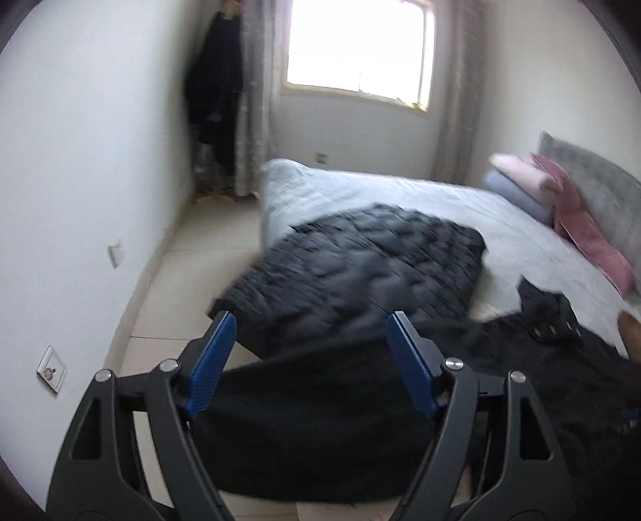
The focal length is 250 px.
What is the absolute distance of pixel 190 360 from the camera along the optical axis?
0.077 metres

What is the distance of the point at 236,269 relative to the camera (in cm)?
111.4

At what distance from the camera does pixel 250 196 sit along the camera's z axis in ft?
5.790

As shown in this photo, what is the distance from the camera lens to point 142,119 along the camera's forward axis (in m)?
0.792

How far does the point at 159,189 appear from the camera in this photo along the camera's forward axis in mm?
1087

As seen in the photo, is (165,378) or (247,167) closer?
(165,378)

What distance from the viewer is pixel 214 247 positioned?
124.9 cm

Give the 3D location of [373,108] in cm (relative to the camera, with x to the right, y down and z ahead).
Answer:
(52.6, -127.8, 181.3)

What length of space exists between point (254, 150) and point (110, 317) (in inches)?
53.27

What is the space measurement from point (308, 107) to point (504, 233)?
1696mm

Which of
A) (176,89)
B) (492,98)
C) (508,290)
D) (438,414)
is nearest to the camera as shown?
(438,414)

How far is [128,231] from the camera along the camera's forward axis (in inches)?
31.89

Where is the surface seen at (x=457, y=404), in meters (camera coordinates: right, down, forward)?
(0.044, 0.045, 0.056)

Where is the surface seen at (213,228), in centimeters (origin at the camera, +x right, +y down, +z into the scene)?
(-60.3, -17.3, 142.4)

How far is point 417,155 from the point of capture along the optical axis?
203.3 centimetres

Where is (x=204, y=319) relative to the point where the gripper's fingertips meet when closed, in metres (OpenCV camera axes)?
(-0.403, 0.202, 0.712)

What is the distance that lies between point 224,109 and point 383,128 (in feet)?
4.367

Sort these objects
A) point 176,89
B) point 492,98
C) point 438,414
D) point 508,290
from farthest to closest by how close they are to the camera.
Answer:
point 492,98
point 176,89
point 508,290
point 438,414

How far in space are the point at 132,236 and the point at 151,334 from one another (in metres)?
0.420

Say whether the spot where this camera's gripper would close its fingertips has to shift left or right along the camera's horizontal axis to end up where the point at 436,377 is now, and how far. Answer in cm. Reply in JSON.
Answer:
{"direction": "right", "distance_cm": 4.4}

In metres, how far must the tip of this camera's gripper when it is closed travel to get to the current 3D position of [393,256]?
0.368

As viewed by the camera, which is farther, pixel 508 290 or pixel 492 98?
pixel 492 98

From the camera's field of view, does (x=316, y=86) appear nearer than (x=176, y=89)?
No

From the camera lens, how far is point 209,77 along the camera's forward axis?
1.174 m

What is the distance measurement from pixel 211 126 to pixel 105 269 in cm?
120.0

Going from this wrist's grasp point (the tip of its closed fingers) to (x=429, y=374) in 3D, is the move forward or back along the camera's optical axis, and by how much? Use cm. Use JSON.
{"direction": "back", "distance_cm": 5.8}

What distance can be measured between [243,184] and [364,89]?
4.390ft
